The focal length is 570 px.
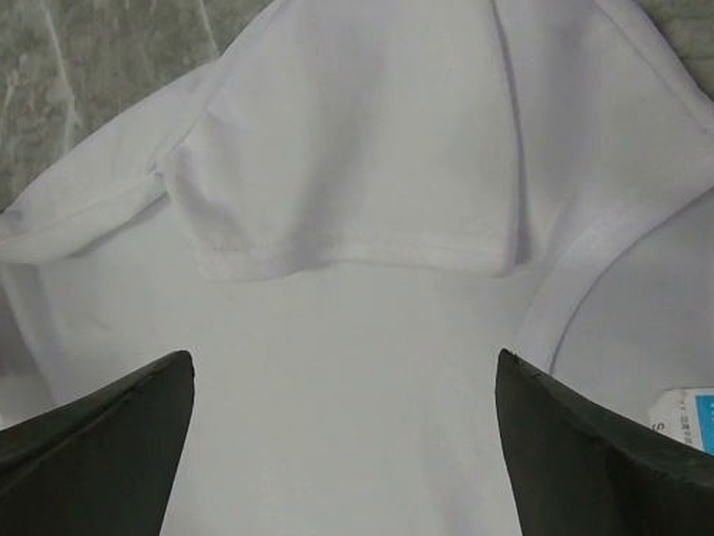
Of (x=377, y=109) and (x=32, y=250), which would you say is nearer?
(x=377, y=109)

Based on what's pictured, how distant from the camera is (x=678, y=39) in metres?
0.170

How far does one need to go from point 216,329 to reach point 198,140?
106 millimetres

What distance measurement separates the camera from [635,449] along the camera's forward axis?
80mm

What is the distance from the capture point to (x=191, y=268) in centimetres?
30.3

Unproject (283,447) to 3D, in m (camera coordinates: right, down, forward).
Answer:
(-0.040, 0.099, 0.306)

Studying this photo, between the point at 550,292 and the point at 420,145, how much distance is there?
75mm

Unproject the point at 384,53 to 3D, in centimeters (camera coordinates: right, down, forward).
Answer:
(1.0, -8.1, 21.7)

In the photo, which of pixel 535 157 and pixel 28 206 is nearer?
pixel 535 157

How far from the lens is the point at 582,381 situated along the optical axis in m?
0.213

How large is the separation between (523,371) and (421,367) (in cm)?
12.7

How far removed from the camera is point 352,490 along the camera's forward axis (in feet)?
0.951

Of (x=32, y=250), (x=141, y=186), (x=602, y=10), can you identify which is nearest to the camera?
(x=602, y=10)

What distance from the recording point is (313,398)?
284 mm

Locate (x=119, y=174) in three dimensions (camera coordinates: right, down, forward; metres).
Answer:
(-0.122, -0.048, 0.292)

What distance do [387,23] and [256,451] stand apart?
233 mm

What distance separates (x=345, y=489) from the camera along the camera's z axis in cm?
29.2

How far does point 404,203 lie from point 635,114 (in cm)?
8.9

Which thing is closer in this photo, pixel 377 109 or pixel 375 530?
pixel 377 109

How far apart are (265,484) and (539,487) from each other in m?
0.248

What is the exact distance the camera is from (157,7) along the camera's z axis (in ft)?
0.875

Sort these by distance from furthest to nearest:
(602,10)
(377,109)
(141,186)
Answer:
(141,186) > (377,109) > (602,10)

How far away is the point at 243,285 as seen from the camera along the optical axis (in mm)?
287
